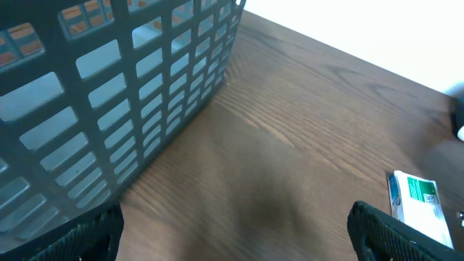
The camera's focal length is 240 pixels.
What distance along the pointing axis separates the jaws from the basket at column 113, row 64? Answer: 6.4 cm
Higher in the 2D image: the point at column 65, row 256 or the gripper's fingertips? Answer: The gripper's fingertips
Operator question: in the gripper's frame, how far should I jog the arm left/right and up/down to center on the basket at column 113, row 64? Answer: Left by 6.7 cm / up by 4.8 cm
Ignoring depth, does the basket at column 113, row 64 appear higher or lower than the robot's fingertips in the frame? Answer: Higher
